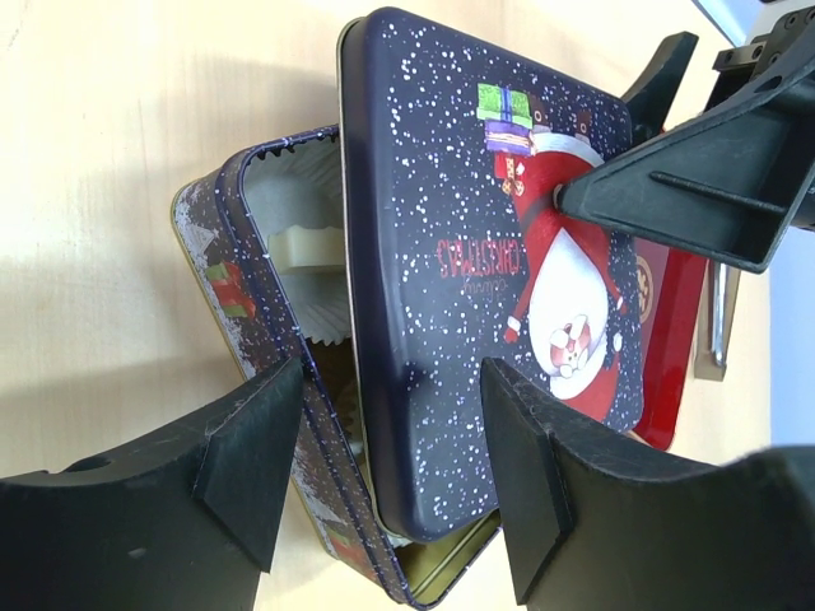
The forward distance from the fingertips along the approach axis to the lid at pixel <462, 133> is 6.9 centimeters.
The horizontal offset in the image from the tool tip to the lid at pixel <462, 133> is 2.3 centimeters to the right.
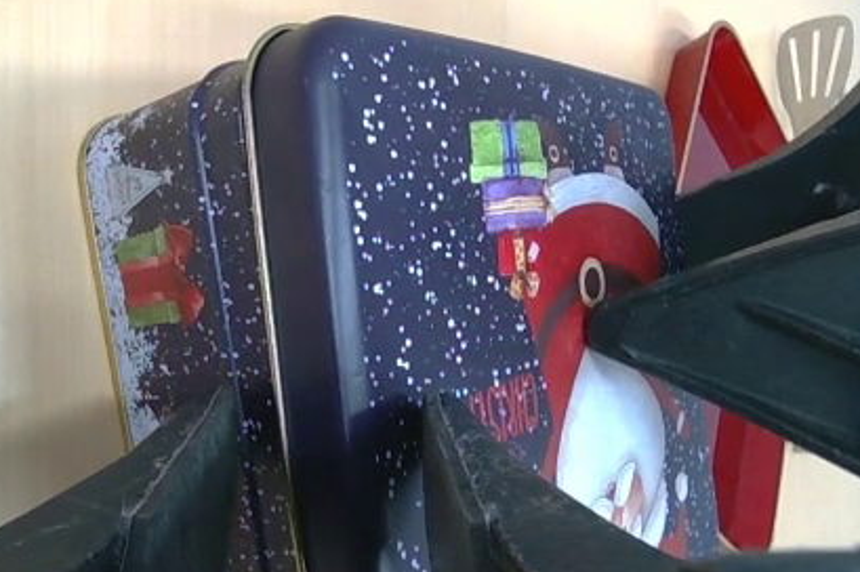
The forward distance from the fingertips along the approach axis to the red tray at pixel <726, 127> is 27.6 centimeters.
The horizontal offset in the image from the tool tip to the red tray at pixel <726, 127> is 20.4 centimeters to the right.
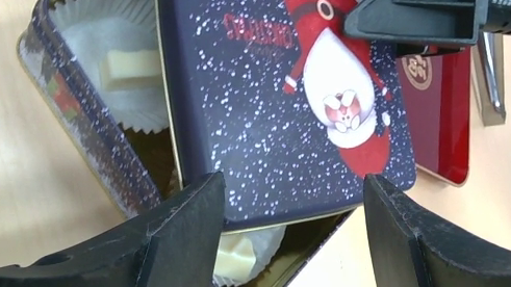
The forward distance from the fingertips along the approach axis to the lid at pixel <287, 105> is 5.9 centimeters.
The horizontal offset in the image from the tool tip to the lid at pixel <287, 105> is 0.5 centimeters to the left.
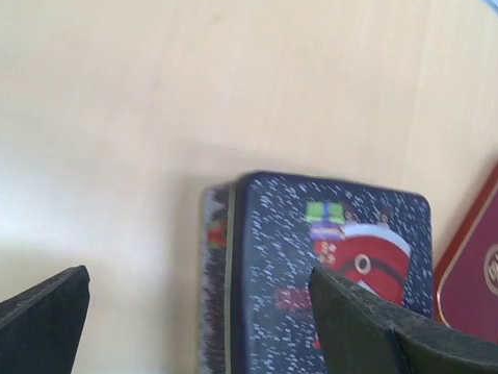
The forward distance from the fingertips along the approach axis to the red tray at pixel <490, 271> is 15.7 centimeters.
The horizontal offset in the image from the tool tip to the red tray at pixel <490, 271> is 30.4 centimeters to the right.
